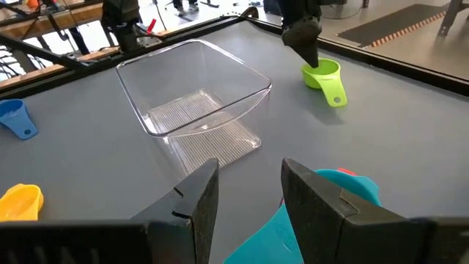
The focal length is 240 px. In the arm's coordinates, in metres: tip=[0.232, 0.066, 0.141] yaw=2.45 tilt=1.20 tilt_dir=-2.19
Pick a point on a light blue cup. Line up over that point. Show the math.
Light blue cup: at (271, 248)
Where the gripper would land: (271, 258)
Error right in the image ≈ 0.001 m
Error up in the image ≈ 0.007 m
Image right, in the arm's axes = (cos(yaw), sin(yaw)) = (cos(2.45), sin(2.45)) = (-0.770, 0.638)
Image up, in the arm's axes = (-sin(yaw), cos(yaw)) = (-0.638, -0.770)
Move = error right * image right + error up * image up = 0.001 * (-0.770, 0.638) + 0.007 * (-0.638, -0.770) = (-0.005, -0.005) m
Goal = tip + move = (0.232, 0.066) + (-0.005, -0.005) = (0.227, 0.061) m
Distance to move = sqrt((-0.005)^2 + (-0.005)^2) = 0.007 m
Lined up before the move (within 0.02 m)? 0.007 < 0.02, so yes
